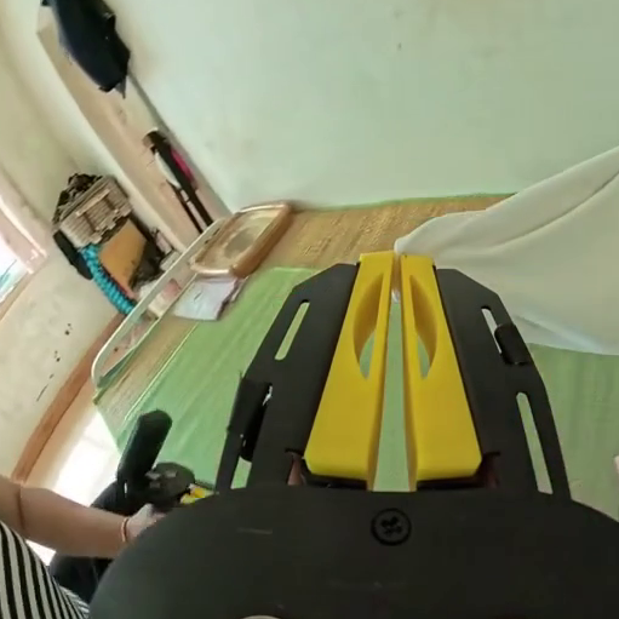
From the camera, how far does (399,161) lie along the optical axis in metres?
0.795

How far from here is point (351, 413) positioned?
71 millimetres

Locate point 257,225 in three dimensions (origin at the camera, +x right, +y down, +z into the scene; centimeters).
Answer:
(-18.9, -28.6, 117.7)

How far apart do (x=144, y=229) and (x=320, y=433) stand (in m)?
2.891

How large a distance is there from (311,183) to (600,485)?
3.441ft

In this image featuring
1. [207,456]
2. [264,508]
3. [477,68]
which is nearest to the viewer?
[264,508]

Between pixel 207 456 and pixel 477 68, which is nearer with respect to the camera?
pixel 477 68

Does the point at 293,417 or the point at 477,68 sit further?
the point at 477,68

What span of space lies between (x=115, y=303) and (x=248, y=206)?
6.338 feet

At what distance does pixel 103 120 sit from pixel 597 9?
7.917ft

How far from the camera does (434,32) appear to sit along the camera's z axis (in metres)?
0.495

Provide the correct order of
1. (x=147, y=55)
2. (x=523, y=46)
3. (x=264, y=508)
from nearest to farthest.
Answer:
(x=264, y=508)
(x=523, y=46)
(x=147, y=55)

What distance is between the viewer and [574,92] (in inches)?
16.44

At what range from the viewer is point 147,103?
1.231 m

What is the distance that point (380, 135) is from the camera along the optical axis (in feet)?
2.500

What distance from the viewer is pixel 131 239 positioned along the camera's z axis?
2485 mm

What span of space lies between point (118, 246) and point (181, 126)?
154.8 cm

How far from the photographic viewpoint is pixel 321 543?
1.90 inches

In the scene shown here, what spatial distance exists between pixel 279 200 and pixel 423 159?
612mm

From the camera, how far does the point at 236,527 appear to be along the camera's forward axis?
0.052 m

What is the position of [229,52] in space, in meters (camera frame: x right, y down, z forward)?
(-0.275, -0.718, 0.810)

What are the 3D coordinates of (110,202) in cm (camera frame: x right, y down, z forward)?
(-146.3, -69.5, 220.6)

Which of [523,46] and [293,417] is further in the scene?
[523,46]
